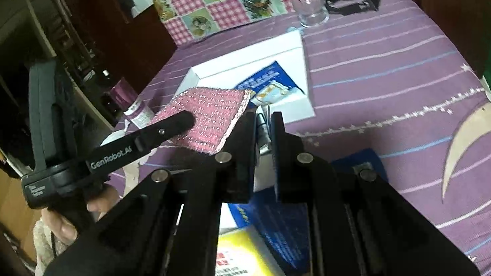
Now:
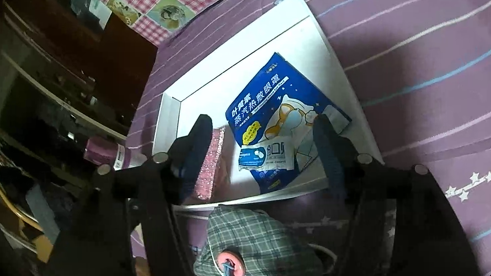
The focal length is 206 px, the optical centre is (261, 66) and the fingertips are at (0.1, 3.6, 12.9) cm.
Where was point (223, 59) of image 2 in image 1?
[239, 58]
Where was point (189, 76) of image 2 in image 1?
[210, 64]
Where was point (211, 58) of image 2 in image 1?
[233, 55]
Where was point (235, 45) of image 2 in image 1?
[247, 51]
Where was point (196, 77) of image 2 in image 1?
[215, 66]
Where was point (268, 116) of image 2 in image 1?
[261, 89]
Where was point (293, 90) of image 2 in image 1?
[279, 78]
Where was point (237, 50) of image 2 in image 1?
[251, 55]
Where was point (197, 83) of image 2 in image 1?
[215, 70]
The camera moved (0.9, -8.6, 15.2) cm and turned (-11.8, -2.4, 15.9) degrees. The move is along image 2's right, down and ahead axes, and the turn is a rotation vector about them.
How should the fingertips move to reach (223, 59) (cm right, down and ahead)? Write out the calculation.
Match in image 1: (239, 58)
Lens distortion: small
With the camera's turn undone = (239, 58) rotated by (11.8, 2.4, -15.9) degrees = (240, 21)
Parallax in y = 21 - 59 = -38 px
Pixels from centre = 21 - 66 = -45 px
Depth = (focal length * move down - pixels from centre * move ahead) / parallax = (206 * (-8.6) - (-45) * 15.2) / (-38) = (-1771.6 - (-684)) / (-38) = -1087.6 / (-38) = 28.6 cm
Right of the camera = (x - centre x) * depth / focal length = (223 - 261) * 28.6 / 206 = -5.3 cm
Down from the camera = (y - centre y) * depth / focal length = (59 - 66) * 28.6 / 206 = -1.0 cm
From the fingertips = (right, down, depth) - fingertips = (-5.3, -1.0, 28.6) - (0.1, 3.6, 12.9) = (-5.4, -4.6, 15.7) cm
Would the fingertips close on that exact spot? no
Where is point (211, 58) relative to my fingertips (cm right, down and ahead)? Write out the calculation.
Match in image 1: (233, 55)
Lens distortion: small
With the camera's turn undone = (233, 55) rotated by (11.8, 2.4, -15.9) degrees = (233, 19)
Parallax in y = 19 - 58 = -39 px
Pixels from centre = 19 - 66 = -47 px
Depth = (focal length * move down - pixels from centre * move ahead) / parallax = (206 * (-8.6) - (-47) * 15.2) / (-39) = (-1771.6 - (-714.4)) / (-39) = -1057.2 / (-39) = 27.1 cm
Right of the camera ≈ -6.7 cm
Down from the camera ≈ -1.2 cm
From the fingertips = (right, down, depth) - fingertips = (-6.7, -1.2, 27.1) - (0.1, 3.6, 12.9) = (-6.8, -4.8, 14.2) cm
Would the fingertips close on that exact spot? no
